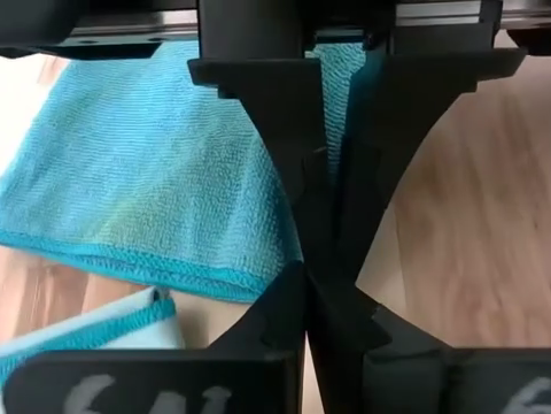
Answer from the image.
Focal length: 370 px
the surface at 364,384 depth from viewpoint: 5.7 cm
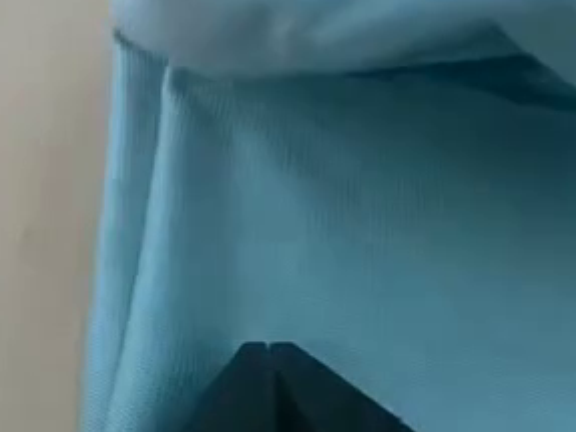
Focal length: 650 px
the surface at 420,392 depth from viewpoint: 11.3 cm
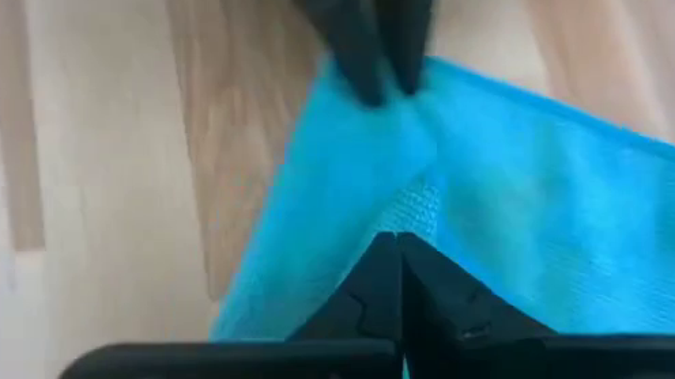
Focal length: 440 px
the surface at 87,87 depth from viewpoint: 14.2 cm
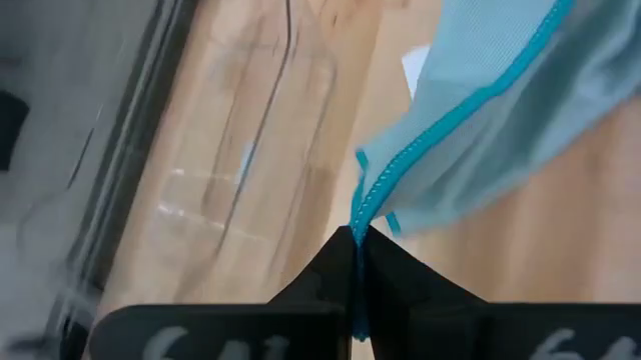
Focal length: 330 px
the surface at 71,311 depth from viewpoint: 32.7 cm
